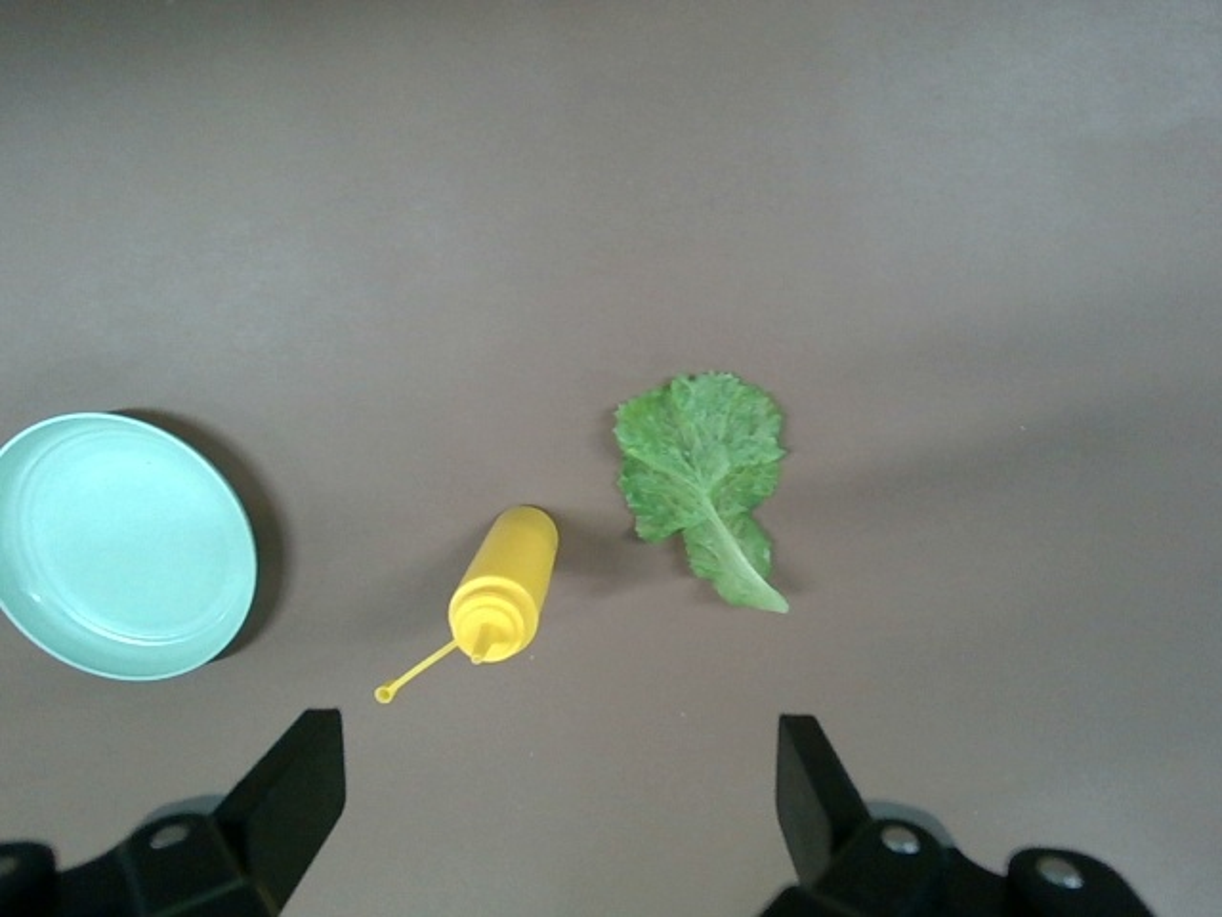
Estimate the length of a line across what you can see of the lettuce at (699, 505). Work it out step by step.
Real size ≈ 13.8 cm
Endpoints: (698, 375), (701, 577)
Size in pixels = √((701 − 698)² + (577 − 375)²) = 202 px
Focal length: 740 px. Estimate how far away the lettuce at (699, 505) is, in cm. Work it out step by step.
Distance = focal length × real size / size in pixels = 740 × 13.8 / 202 = 50.6 cm
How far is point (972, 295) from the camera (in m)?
0.477
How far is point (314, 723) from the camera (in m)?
0.139
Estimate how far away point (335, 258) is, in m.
0.486
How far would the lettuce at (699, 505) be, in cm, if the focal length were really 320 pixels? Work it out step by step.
Distance = focal length × real size / size in pixels = 320 × 13.8 / 202 = 21.9 cm
